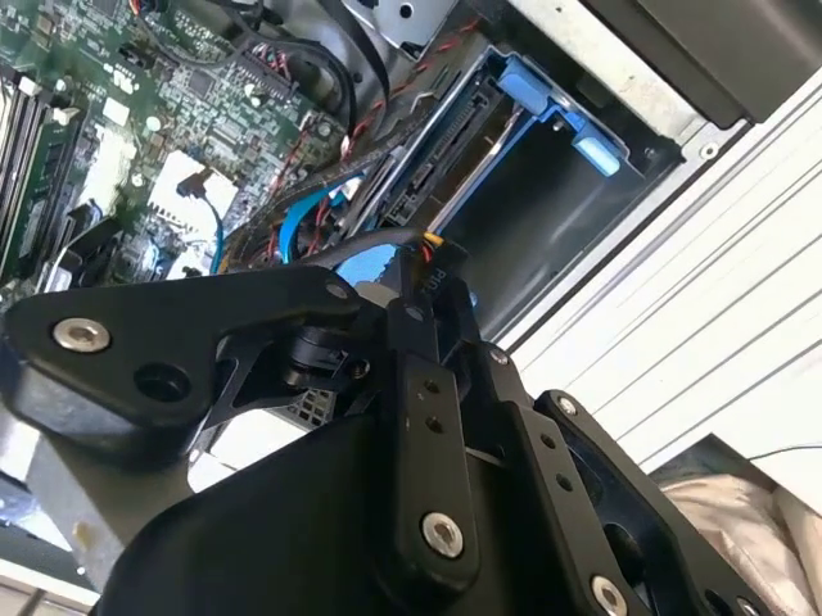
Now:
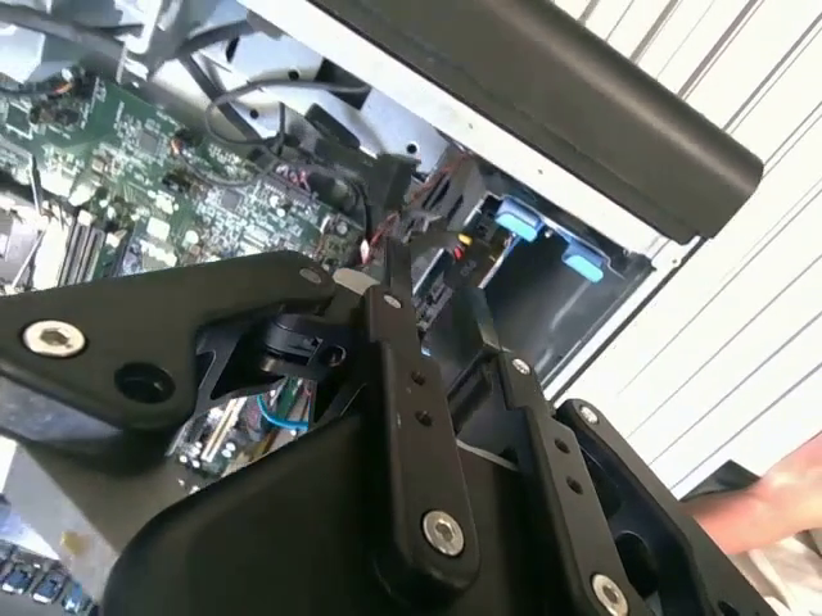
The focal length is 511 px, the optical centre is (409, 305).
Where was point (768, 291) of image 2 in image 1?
[786, 248]
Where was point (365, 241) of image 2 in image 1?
[346, 137]
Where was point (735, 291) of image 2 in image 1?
[750, 245]
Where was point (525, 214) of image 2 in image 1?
[535, 83]
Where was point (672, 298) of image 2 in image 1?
[680, 246]
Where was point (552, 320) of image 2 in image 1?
[554, 232]
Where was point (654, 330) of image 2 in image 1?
[656, 280]
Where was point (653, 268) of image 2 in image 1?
[682, 160]
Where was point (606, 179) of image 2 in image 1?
[642, 29]
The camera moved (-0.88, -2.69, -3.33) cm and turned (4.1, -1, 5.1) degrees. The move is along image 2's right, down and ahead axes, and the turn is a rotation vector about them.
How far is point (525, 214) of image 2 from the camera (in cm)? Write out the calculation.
Match in image 1: (535, 83)
Lens distortion: small
With the camera's turn undone = (535, 83) rotated by (-4.1, 1, -5.1) degrees = (523, 114)
Disparity in y = 114 − 214 = -100 px
Pixels from centre = 114 − 305 = -191 px
Depth = (focal length × move down − pixels from centre × move ahead) ÷ disparity = (511 × (-2.69) − (-191) × (-3.33)) ÷ (-100) = (-1374.59 − 636.03) ÷ (-100) = -2010.62 ÷ (-100) = 20.1 cm
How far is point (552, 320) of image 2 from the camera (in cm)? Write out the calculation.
Match in image 1: (554, 232)
Lens distortion: small
With the camera's turn undone = (554, 232) rotated by (-4.1, 1, -5.1) degrees = (557, 256)
Disparity in y = 256 − 320 = -64 px
Pixels from centre = 256 − 305 = -49 px
Depth = (focal length × move down − pixels from centre × move ahead) ÷ disparity = (511 × (-2.69) − (-49) × (-3.33)) ÷ (-64) = (-1374.59 − 163.17) ÷ (-64) = -1537.76 ÷ (-64) = 24.0 cm
